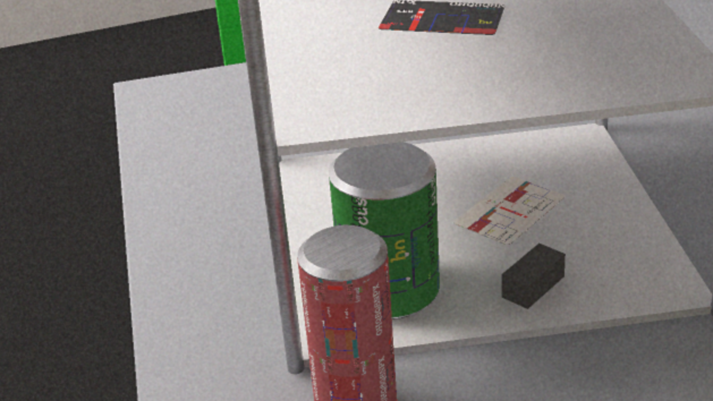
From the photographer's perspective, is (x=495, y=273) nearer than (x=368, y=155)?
No

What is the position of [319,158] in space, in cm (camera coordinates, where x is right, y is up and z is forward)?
(-3.4, 3.8, 96.4)

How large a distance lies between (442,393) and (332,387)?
0.299 feet

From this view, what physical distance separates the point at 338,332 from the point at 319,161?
34.9cm

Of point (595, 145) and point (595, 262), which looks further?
point (595, 145)

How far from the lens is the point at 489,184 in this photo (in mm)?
908

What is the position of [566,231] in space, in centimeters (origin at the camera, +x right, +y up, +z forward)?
(16.5, -2.5, 84.3)

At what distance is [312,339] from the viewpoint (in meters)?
0.65

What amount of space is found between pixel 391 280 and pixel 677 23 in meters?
0.27

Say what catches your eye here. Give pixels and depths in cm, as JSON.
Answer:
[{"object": "card", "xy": [442, 17], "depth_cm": 78.7}, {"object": "can", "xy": [349, 330], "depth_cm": 62.7}, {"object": "block", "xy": [533, 275], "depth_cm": 76.4}]

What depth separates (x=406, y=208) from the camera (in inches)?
28.13

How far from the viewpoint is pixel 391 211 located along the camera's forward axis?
71.2cm

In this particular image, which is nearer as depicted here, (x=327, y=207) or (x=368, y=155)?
(x=368, y=155)

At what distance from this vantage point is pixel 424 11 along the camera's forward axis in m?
0.80

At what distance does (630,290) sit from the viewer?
0.78 m

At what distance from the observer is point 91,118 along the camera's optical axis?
111.93 inches

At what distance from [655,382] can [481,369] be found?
0.12m

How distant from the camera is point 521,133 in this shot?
0.98m
